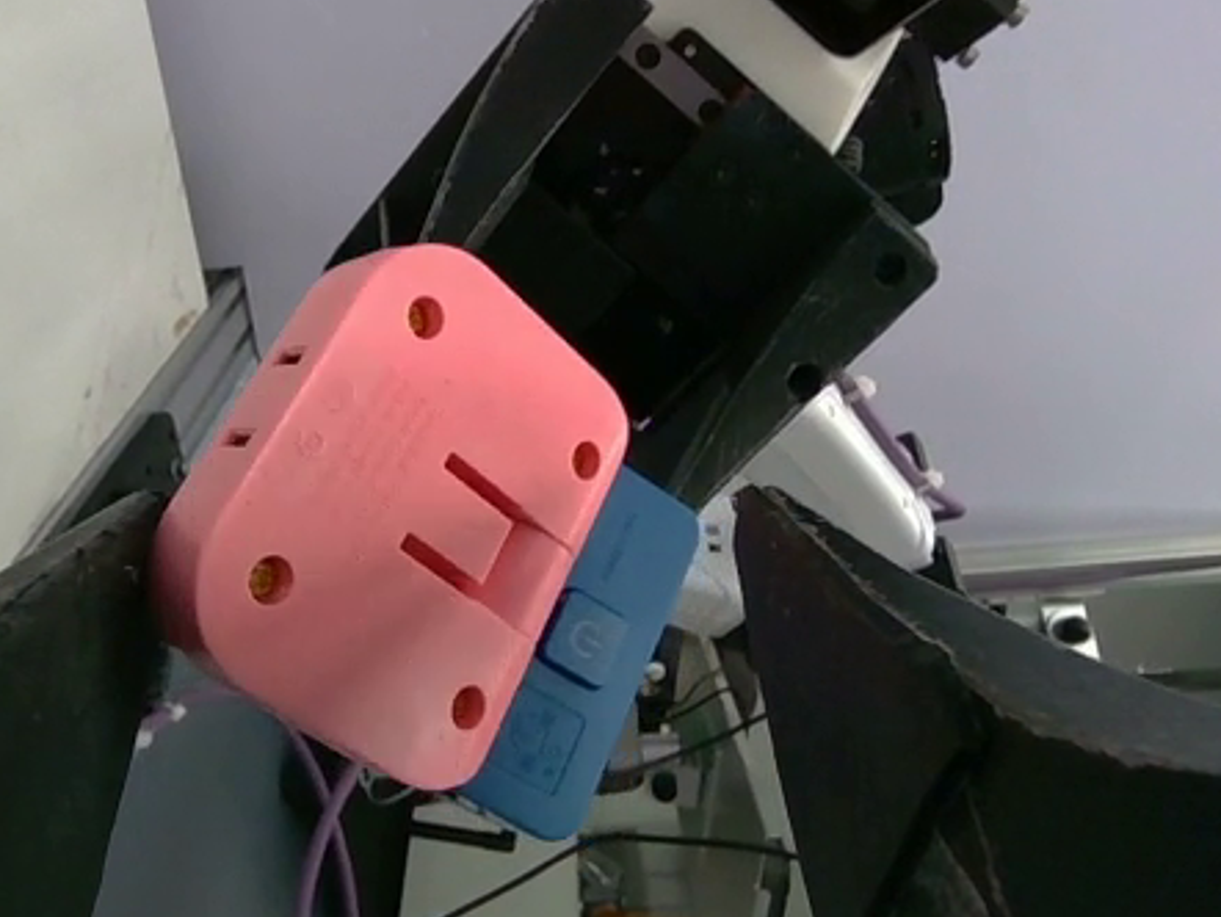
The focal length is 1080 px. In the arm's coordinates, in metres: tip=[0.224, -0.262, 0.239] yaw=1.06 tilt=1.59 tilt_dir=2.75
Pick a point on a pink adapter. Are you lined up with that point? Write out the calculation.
Pink adapter: at (374, 537)
Spot straight below the gripper: left of the image
Gap right in the image ≈ -0.004 m
Gap up in the image ≈ -0.009 m
Image right, in the arm's axes = (cos(yaw), sin(yaw)) = (cos(1.06), sin(1.06)) = (0.489, 0.872)
Image up, in the arm's axes = (-sin(yaw), cos(yaw)) = (-0.872, 0.489)
Move = gap right · image right + gap up · image up = -0.004 · (0.489, 0.872) + (-0.009) · (-0.872, 0.489) = (0.006, -0.008) m
Target = tip + move = (0.224, -0.262) + (0.006, -0.008) = (0.230, -0.270) m
Length of the move = √(0.006² + (-0.008)²) = 0.010 m
Lined up (within 0.02 m)? 0.010 < 0.02, so yes
